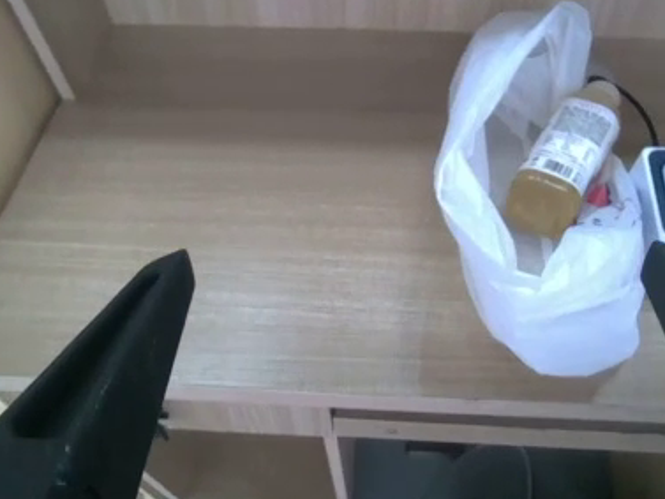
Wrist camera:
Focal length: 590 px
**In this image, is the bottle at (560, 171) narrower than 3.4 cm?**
no

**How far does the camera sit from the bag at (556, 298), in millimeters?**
315 mm

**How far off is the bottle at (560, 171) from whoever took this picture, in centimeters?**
43.1 cm

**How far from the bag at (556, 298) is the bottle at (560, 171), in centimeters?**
15.4 cm

